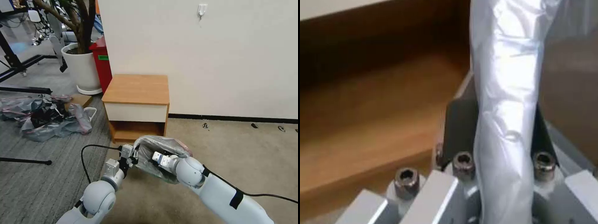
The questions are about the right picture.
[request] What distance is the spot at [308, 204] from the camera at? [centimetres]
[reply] 48.1 centimeters.
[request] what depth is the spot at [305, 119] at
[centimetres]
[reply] 53.7 centimeters.
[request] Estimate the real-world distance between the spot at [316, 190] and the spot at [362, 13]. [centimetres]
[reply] 32.4 centimeters.
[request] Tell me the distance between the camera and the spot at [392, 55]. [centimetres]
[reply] 63.7 centimeters.
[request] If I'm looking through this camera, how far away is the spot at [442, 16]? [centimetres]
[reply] 70.8 centimeters.
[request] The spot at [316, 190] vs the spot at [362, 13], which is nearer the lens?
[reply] The spot at [316, 190].
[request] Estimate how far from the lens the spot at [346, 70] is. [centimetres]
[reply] 61.4 centimeters.
